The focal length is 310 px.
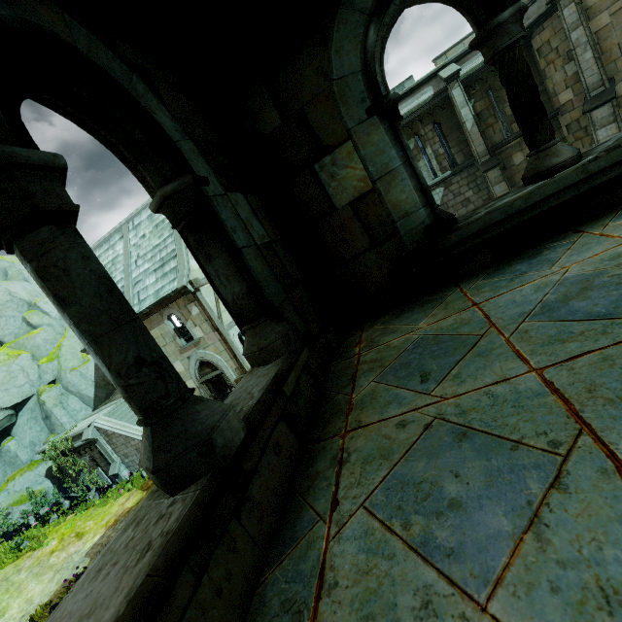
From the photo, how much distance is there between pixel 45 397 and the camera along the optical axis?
21.0m

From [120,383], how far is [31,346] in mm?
28965

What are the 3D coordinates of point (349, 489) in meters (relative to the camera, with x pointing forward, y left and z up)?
(1.20, -0.15, -0.69)

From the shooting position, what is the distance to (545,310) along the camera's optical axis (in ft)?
5.17

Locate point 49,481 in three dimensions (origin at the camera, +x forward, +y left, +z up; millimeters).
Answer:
(20516, 17278, -11252)

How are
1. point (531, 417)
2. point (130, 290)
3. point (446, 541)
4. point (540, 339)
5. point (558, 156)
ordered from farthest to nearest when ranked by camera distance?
1. point (130, 290)
2. point (558, 156)
3. point (540, 339)
4. point (531, 417)
5. point (446, 541)

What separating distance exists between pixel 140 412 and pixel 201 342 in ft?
55.3

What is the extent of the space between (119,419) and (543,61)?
27.6 metres

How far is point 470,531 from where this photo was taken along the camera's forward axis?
0.84m

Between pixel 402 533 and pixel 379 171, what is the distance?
2.44 meters

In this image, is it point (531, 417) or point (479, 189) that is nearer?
point (531, 417)

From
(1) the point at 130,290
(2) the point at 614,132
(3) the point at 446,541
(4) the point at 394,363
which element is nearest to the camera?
(3) the point at 446,541

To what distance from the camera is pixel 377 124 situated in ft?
8.02

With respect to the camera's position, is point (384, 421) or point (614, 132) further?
point (614, 132)

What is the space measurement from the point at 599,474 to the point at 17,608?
19.4 m

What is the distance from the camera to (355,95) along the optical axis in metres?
2.41

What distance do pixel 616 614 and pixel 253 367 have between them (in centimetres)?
177

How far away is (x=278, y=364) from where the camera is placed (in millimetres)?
1812

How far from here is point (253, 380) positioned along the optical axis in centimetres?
180

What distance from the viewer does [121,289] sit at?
18.5 metres

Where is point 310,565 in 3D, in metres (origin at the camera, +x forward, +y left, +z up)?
(1.00, 0.00, -0.82)

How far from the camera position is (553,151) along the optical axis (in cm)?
229

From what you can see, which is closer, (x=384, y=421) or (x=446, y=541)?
(x=446, y=541)
